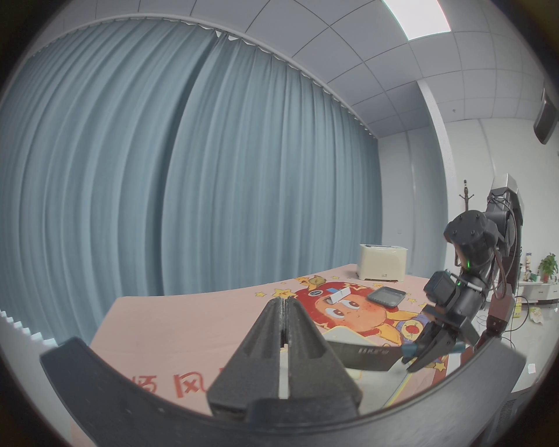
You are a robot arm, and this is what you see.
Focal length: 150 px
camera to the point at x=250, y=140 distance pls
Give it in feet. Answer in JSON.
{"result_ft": 3.4}
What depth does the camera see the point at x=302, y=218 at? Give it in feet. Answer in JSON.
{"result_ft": 4.5}
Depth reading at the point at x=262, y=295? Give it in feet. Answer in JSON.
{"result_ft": 1.5}
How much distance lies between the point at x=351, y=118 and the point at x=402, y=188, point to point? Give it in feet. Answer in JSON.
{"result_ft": 5.1}
